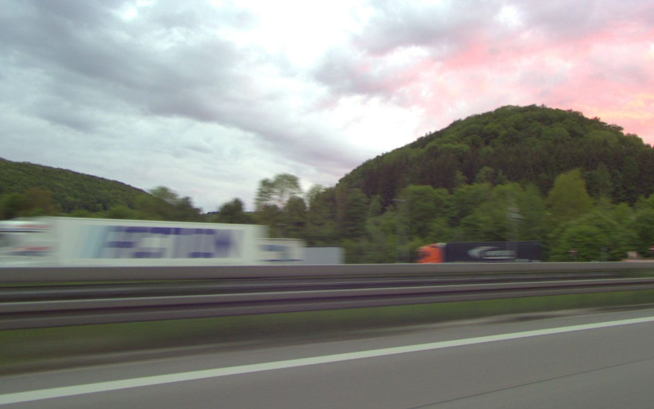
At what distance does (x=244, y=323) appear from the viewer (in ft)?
26.2

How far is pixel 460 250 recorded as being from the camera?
65.5 metres

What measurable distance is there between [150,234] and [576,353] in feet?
90.3

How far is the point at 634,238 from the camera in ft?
259

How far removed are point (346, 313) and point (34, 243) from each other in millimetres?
24372

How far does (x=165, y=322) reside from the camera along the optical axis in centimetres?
735

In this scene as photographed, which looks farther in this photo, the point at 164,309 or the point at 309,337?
the point at 309,337

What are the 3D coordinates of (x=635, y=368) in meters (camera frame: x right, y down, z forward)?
(3.83, 1.96, 5.96)

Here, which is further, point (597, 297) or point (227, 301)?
point (597, 297)

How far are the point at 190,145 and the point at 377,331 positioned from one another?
26.8 metres

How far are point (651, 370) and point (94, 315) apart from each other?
22.7ft

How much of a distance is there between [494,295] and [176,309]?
655 centimetres

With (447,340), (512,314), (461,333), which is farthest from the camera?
(512,314)

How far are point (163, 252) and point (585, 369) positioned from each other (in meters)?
28.1

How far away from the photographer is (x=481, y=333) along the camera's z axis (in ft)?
26.6

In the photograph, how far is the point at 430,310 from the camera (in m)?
10.0

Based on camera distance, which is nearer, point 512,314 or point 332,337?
point 332,337

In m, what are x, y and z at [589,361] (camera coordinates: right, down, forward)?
(3.41, 1.97, 6.23)

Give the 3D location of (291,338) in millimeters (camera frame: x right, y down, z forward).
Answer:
(-564, 2013, 7376)

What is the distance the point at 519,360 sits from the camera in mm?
6247

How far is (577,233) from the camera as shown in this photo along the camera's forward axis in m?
79.0

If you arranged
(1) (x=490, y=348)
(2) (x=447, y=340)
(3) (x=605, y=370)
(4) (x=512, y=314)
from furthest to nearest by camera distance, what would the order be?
(4) (x=512, y=314) → (2) (x=447, y=340) → (1) (x=490, y=348) → (3) (x=605, y=370)

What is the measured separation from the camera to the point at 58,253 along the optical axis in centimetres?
2674
